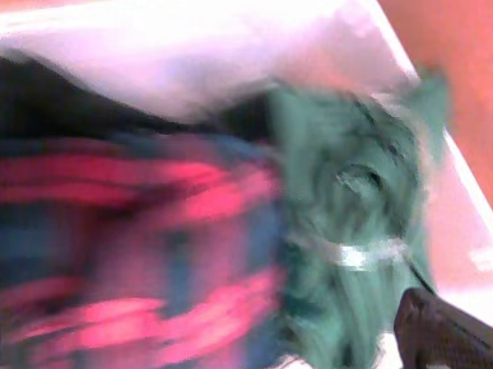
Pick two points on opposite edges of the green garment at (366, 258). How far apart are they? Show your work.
Real span: about 16.1 cm
Edges: (358, 99), (372, 365)
Span in the image = sqrt((372 - 358)^2 + (365 - 99)^2) = 266 px
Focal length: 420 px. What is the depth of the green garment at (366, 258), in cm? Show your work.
Depth = focal length * real span / span in the image = 420 * 16.1 / 266 = 25.4 cm
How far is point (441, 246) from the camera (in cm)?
31.8
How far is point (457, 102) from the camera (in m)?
0.55
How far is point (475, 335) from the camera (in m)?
0.07
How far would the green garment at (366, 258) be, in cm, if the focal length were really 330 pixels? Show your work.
Depth = focal length * real span / span in the image = 330 * 16.1 / 266 = 20.0 cm
